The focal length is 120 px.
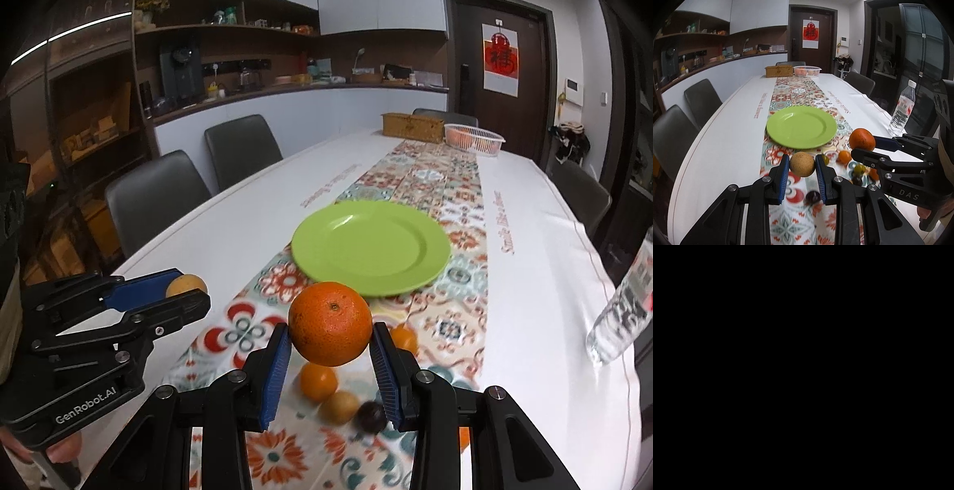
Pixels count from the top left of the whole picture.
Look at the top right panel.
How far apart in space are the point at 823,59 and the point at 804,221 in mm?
2632

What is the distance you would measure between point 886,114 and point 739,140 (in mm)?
648

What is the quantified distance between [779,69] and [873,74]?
70.14 inches

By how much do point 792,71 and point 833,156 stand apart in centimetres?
92.9

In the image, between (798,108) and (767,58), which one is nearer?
(798,108)

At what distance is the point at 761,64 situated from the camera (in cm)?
167.4

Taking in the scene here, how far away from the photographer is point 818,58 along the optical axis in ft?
7.050

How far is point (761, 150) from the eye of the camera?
0.956 feet

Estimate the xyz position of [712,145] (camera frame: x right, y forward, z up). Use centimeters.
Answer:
(-29.3, 29.1, -5.7)

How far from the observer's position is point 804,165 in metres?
0.108

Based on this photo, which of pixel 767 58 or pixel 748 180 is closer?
pixel 748 180

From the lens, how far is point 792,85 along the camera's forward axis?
739 mm

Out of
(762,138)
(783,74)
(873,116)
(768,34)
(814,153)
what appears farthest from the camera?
(768,34)

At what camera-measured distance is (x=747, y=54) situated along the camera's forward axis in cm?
159.0

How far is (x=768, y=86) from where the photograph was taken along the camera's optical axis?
0.745 m

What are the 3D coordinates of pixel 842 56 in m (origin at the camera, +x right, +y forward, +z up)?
(0.772, 1.824, 1.378)

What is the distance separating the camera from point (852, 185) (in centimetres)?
6.7
